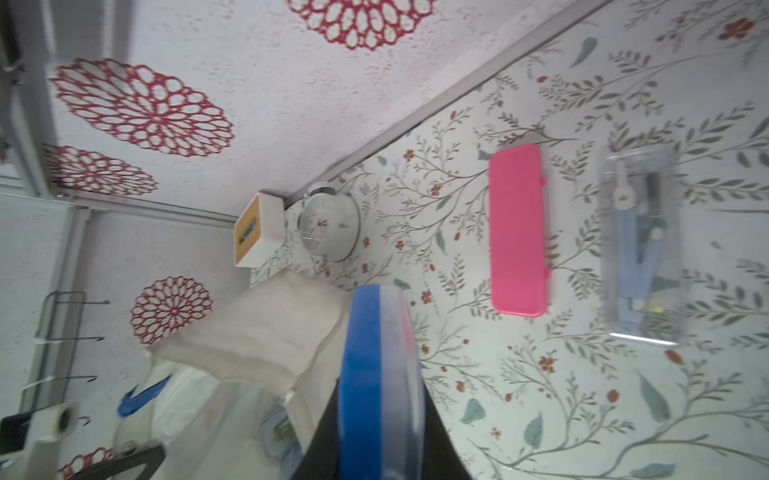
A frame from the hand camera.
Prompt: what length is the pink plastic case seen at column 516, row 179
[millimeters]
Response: Estimated 161 mm.

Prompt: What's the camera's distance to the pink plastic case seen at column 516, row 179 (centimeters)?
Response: Roughly 28.0 cm.

